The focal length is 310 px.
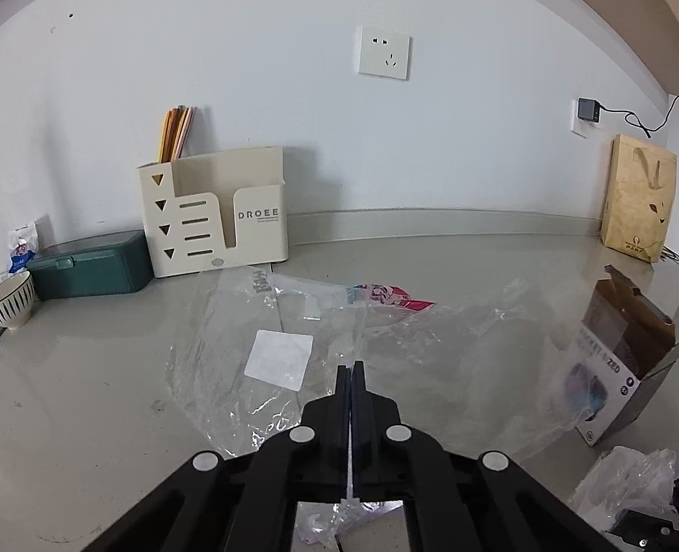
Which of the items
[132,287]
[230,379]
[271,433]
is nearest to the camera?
[271,433]

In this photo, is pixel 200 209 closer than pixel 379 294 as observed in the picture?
No

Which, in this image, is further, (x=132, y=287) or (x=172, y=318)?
(x=132, y=287)

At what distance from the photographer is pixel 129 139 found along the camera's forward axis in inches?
14.94

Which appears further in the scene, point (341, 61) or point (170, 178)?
point (341, 61)

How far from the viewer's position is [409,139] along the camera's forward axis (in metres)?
0.51

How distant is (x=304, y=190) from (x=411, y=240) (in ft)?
0.71

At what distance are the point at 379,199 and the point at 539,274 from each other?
0.32 m

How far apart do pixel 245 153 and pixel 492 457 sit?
0.45 metres

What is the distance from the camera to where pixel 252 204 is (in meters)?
0.40

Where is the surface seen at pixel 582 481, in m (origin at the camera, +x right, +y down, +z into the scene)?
(0.181, 0.150, 0.136)

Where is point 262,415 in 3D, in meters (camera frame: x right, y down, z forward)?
(-0.061, 0.106, 0.216)

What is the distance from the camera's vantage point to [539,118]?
54.2 cm

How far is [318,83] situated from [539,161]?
1.770ft

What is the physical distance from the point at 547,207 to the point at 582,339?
63.6 cm

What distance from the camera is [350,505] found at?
0.495 ft

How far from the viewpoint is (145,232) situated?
1.234 ft

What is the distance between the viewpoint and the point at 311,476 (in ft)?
0.22

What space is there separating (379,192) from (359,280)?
0.21 metres

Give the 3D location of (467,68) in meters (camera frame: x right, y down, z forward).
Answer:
(0.242, -0.408, 0.462)

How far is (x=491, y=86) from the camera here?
1.599ft

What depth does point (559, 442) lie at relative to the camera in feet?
0.57

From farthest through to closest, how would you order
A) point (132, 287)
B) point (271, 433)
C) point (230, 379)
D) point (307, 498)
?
point (132, 287) > point (230, 379) > point (271, 433) > point (307, 498)
